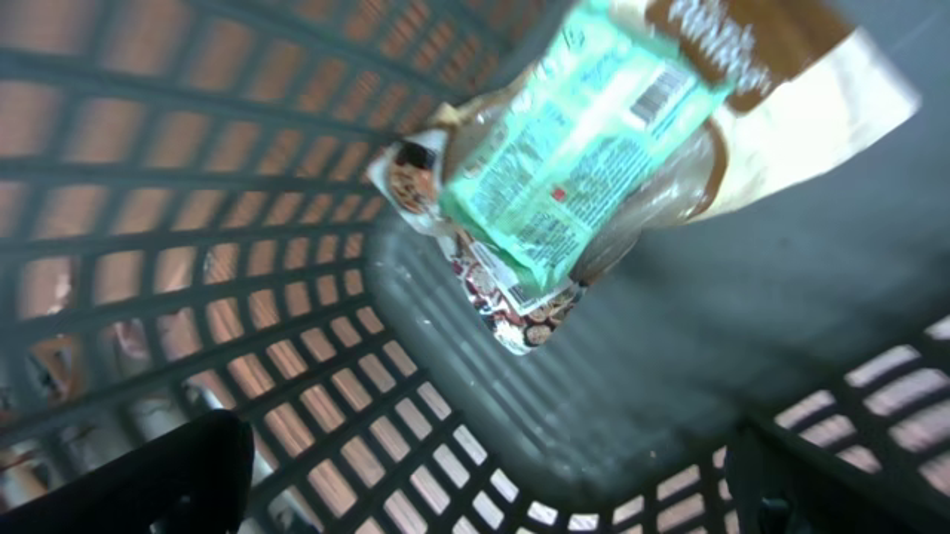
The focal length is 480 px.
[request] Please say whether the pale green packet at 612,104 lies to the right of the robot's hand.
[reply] Yes.
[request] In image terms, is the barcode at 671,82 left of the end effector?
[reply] No.
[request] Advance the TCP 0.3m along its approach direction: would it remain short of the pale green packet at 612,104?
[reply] No.
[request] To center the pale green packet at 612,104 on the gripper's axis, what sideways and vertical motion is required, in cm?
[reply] Right 6.1cm, up 4.4cm.
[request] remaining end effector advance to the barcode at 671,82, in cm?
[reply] Approx. 14.8cm.
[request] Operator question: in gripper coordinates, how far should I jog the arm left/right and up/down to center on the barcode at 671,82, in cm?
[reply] Right 8.4cm, up 5.3cm.
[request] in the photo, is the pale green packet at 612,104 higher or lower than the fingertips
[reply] Higher.
